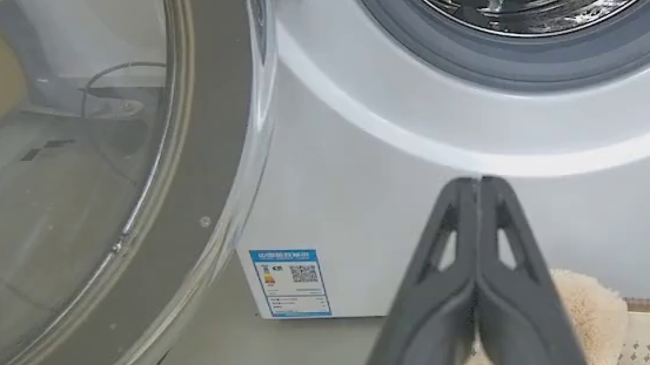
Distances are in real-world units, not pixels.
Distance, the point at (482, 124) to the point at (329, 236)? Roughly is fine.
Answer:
19 centimetres.
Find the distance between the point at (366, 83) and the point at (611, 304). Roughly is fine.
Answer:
28 centimetres.
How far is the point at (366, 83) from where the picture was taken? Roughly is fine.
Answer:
50 centimetres.
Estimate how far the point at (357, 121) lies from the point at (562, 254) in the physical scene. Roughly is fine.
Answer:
25 centimetres.
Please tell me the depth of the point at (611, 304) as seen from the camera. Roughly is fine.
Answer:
44 centimetres.
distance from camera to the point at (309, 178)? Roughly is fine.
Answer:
55 centimetres.
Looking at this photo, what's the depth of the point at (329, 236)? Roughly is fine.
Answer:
60 centimetres.
